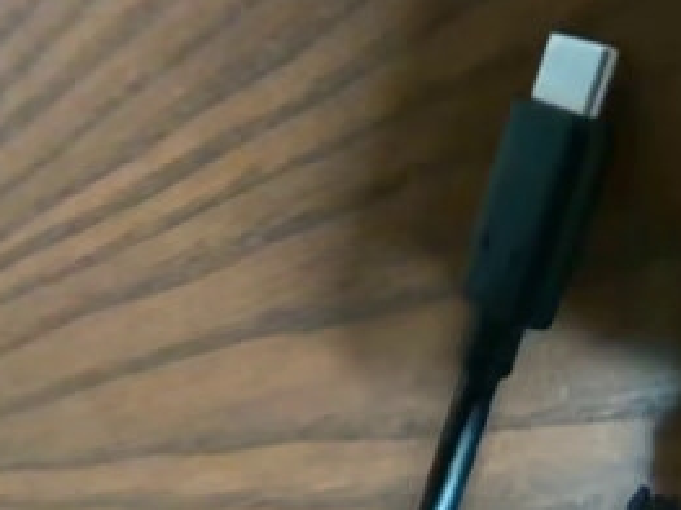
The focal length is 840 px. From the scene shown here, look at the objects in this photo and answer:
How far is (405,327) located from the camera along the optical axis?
109mm

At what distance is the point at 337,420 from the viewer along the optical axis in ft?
0.40

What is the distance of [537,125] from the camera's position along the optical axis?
8.1 cm

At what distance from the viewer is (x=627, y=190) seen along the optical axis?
86 millimetres

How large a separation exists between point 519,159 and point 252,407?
2.63 inches

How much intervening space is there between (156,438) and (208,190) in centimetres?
5.2

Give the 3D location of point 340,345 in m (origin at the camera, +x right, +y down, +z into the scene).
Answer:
(0.000, 0.013, 0.117)

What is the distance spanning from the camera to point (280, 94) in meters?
0.11

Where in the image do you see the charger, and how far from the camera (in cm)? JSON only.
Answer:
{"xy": [524, 244], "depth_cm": 8.4}

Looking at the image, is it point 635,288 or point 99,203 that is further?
point 99,203

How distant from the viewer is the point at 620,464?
0.316 ft

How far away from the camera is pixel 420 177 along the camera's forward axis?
100mm

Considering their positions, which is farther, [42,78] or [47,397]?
[47,397]

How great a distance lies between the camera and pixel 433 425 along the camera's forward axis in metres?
0.11

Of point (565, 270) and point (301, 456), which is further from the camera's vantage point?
point (301, 456)

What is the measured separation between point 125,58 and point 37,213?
1.54 inches

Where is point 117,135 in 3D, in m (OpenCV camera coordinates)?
(-0.033, -0.018, 0.129)
